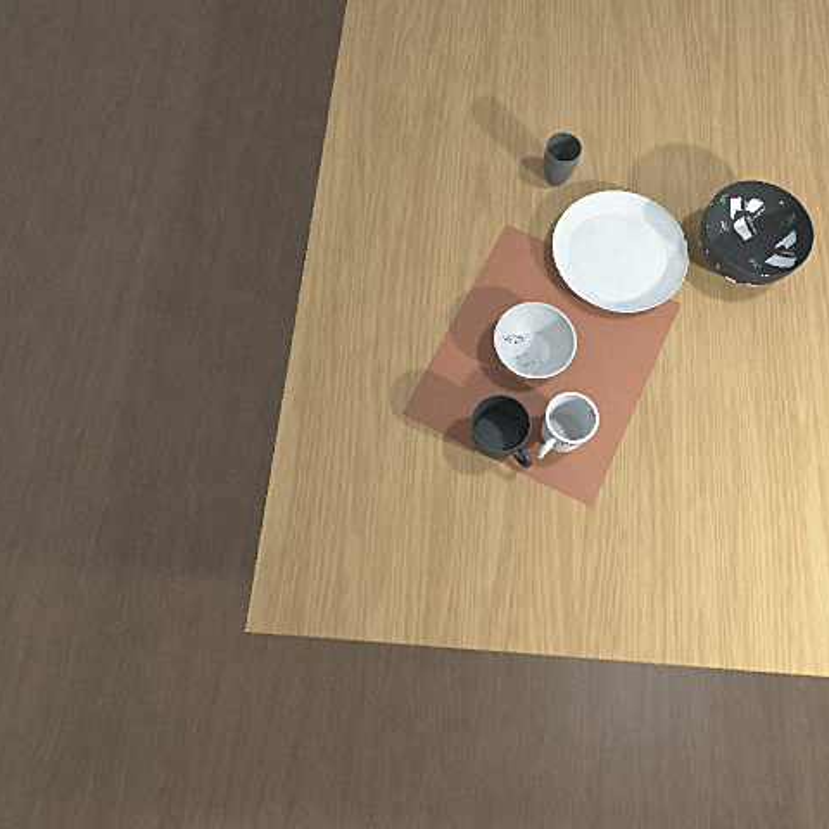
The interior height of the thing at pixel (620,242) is 2.2 cm.
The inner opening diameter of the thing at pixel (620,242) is 23.1 cm.
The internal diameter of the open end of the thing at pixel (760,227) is 17.7 cm.
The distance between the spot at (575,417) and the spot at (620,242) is 33.7 cm.
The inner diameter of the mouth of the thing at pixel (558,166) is 5.8 cm.
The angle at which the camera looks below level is 73 degrees.
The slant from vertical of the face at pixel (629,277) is 90 degrees.
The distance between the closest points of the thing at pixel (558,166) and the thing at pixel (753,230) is 22.9 cm.
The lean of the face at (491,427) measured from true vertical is 90 degrees.
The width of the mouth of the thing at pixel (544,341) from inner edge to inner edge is 12.5 cm.
